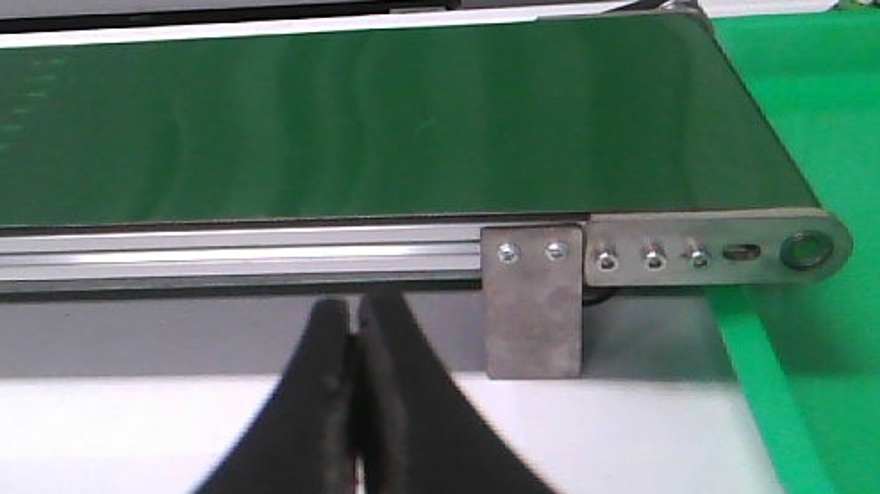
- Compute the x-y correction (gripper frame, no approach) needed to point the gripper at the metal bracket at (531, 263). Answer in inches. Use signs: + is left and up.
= -2.3, -2.9
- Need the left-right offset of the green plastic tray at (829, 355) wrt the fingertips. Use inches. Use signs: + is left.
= -6.4
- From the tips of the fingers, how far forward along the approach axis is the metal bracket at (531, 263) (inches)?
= 6.1
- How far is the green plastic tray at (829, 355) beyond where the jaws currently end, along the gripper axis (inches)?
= 6.2
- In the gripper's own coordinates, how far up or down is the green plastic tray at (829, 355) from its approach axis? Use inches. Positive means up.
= -4.4
